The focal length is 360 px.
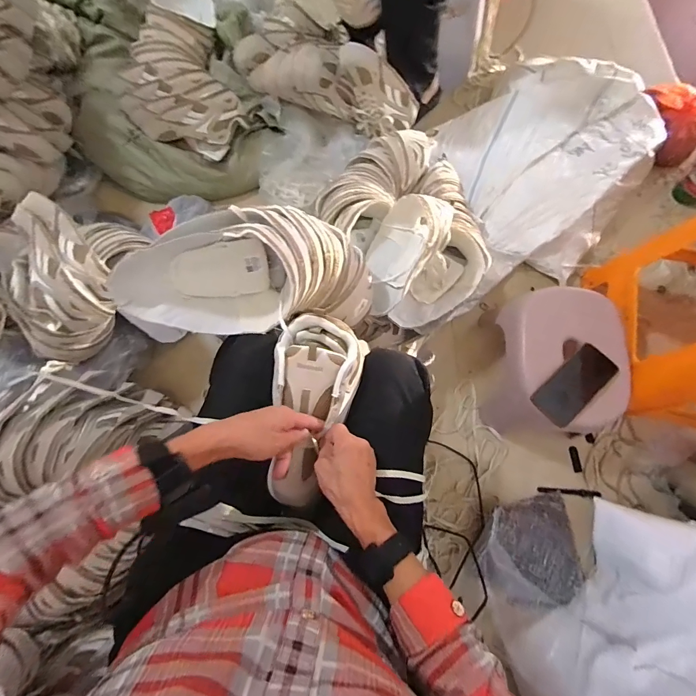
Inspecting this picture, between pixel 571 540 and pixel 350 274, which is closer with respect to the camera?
pixel 350 274

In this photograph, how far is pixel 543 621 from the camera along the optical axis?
0.738 metres

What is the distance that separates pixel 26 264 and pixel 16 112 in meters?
0.467

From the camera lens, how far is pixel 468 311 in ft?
3.009

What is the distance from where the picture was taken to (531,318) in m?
0.717

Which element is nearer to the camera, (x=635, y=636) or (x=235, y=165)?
(x=635, y=636)

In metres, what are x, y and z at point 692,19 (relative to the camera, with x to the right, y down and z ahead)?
(1.278, -1.218, 1.342)

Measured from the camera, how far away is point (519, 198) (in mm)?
904

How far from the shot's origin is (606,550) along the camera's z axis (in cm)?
71.4

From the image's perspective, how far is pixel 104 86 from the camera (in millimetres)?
962

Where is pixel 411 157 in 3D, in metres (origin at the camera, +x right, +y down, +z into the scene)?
(0.142, -0.424, 0.808)

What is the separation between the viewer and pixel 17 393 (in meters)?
0.666

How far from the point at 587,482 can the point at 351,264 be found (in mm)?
736

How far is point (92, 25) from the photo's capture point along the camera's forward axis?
3.522 feet

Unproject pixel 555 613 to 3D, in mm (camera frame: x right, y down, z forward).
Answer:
(433, 554, 756)

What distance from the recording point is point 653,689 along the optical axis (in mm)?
554

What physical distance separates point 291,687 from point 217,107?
43.04 inches

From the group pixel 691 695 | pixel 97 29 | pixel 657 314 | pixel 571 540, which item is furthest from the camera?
pixel 97 29

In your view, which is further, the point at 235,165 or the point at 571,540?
the point at 235,165

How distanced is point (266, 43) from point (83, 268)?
763mm

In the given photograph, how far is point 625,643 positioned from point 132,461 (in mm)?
861

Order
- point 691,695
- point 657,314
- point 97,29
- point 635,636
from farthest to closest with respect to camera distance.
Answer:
point 97,29, point 657,314, point 635,636, point 691,695

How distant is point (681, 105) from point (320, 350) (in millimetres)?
1188
